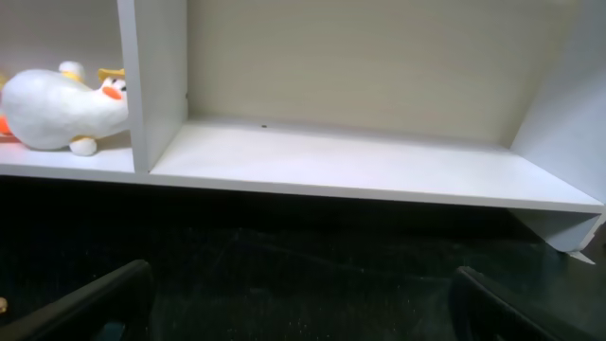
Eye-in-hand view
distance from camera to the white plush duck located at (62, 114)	291 millimeters
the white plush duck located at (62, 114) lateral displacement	231 millimeters left
